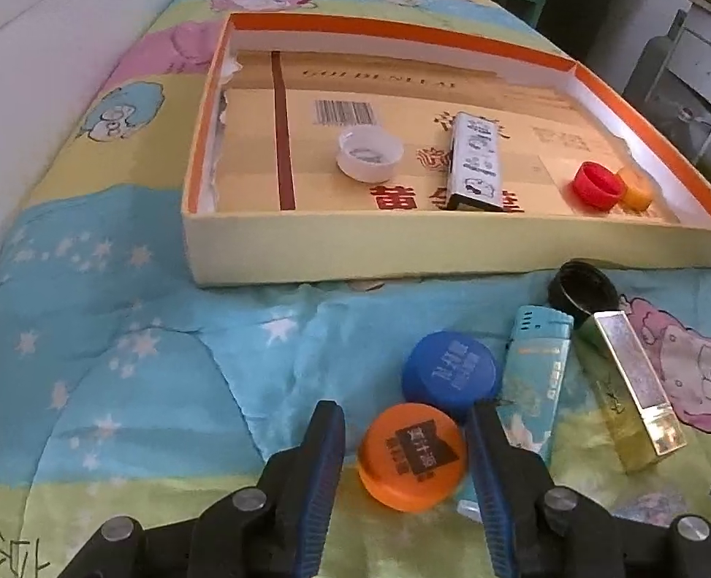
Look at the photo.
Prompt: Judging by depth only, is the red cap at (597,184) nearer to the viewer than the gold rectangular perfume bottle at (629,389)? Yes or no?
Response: No

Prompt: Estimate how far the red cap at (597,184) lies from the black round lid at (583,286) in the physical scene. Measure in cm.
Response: roughly 10 cm

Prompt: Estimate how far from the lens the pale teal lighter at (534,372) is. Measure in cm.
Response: It's about 14 cm away.

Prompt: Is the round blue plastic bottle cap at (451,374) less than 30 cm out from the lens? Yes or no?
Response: Yes

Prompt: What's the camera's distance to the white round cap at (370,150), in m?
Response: 0.21 m, roughly.

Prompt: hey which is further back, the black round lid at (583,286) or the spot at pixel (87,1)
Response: The spot at pixel (87,1), I'd say.

